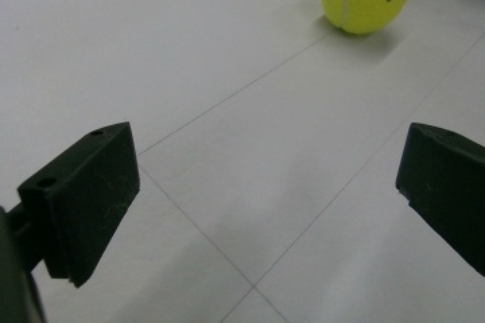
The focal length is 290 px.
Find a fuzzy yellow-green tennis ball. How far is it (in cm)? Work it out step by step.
Position in the image: (361, 16)
Edges: (326, 16), (395, 16)
Span in the image = 395 − 326 = 69 px
Real span ≈ 5.0 cm
Depth = focal length × real span ÷ span in the image = 290 × 5.0 ÷ 69 = 21.0 cm
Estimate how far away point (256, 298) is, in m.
0.12
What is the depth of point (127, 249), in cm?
13.2
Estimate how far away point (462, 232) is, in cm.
7.3
